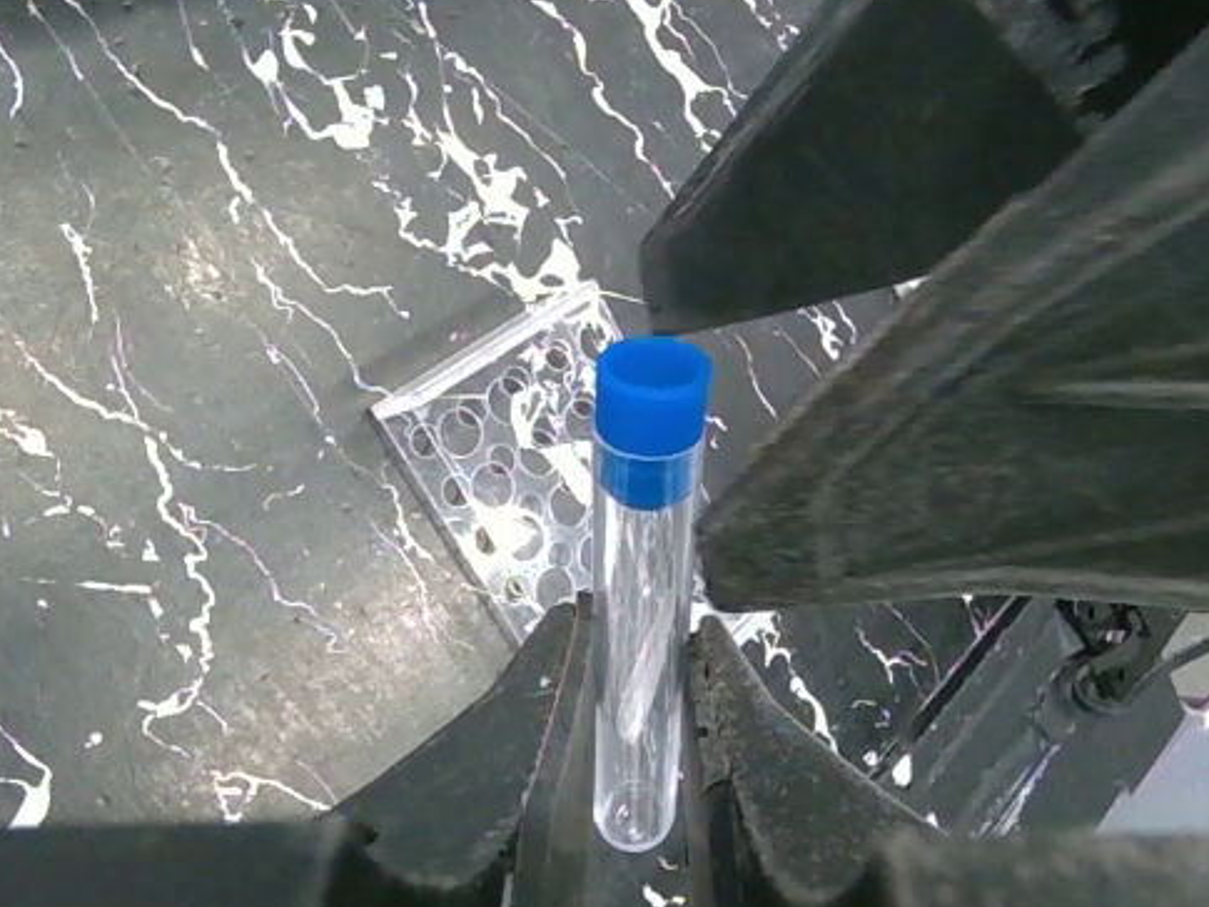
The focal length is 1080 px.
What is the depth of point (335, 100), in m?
0.336
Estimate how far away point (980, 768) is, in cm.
49.0
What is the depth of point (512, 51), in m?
0.372
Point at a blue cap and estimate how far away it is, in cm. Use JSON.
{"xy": [654, 370], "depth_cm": 11.6}
